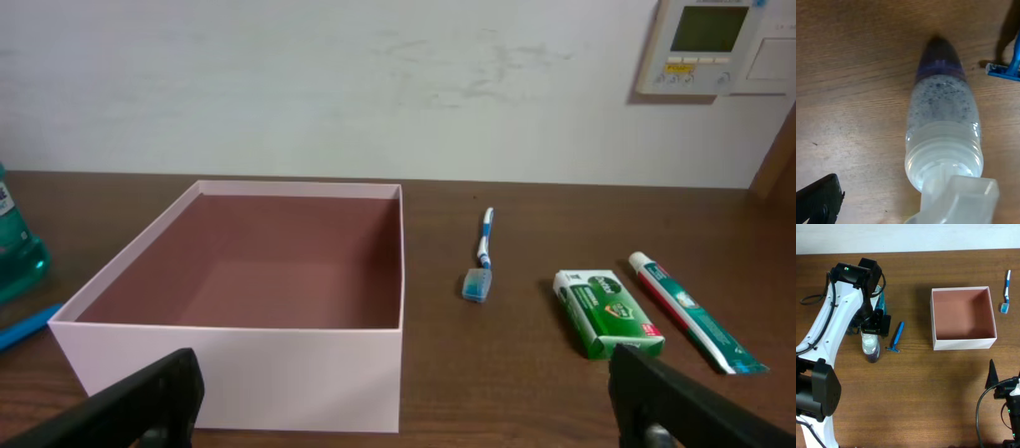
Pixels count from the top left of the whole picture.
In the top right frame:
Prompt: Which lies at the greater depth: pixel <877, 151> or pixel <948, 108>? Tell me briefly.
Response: Pixel <877, 151> is deeper.

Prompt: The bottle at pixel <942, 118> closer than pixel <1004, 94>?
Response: yes

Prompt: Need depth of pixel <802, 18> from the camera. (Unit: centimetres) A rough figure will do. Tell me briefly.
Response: It's about 20 centimetres away.

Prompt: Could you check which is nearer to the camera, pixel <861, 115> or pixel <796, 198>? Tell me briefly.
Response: Pixel <796, 198> is closer to the camera.

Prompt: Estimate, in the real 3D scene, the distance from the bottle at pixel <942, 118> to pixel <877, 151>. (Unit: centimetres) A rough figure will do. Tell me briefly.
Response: Just about 18 centimetres.

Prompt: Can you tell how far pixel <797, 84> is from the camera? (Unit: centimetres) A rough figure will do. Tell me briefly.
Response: Somewhere near 24 centimetres.

